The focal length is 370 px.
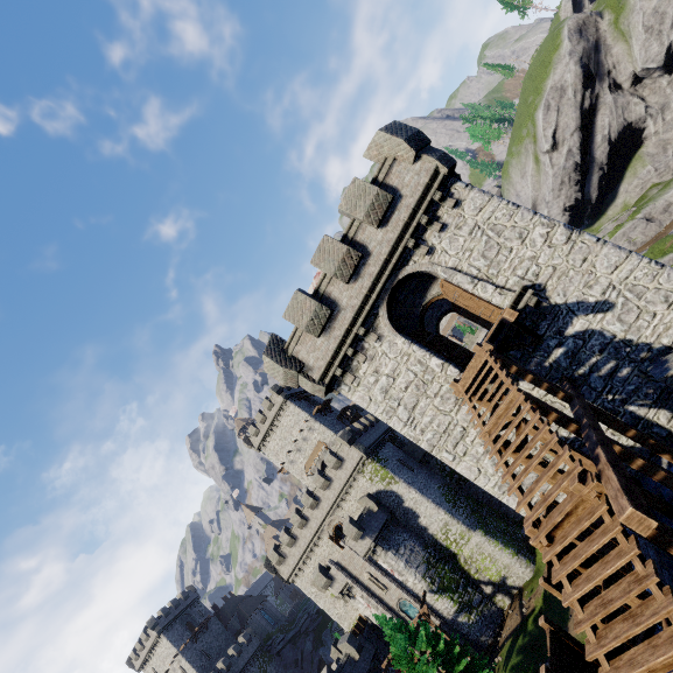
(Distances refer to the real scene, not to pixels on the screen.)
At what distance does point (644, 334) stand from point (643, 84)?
6881cm

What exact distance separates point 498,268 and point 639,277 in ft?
14.2

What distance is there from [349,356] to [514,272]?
23.5 feet

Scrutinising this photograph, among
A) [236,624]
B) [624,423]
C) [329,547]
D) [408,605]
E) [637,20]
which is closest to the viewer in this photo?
[624,423]

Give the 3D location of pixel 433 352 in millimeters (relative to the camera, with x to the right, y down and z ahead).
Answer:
(3892, 659, 14976)

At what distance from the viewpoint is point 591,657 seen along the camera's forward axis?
224 inches

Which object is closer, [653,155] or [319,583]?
[319,583]

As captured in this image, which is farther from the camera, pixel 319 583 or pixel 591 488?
pixel 319 583

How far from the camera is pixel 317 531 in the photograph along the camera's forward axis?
44.7 meters

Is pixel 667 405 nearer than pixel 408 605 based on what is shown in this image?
Yes

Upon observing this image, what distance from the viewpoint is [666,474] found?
27.1 feet

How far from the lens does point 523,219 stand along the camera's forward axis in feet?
45.3

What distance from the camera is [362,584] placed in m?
39.4

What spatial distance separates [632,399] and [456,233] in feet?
27.3

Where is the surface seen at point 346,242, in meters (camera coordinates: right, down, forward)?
(0.45, -3.91, 15.60)

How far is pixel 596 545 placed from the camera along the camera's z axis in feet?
20.2

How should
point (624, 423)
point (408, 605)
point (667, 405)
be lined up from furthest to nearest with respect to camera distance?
point (408, 605), point (667, 405), point (624, 423)

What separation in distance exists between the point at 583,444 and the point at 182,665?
84081mm

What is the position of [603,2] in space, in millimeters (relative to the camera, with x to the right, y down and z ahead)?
(43560, -54312, 62599)

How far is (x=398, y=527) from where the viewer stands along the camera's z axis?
40.4 meters

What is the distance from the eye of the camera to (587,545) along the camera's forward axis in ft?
21.0

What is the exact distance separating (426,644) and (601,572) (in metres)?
27.1

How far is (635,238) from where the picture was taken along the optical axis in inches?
2169
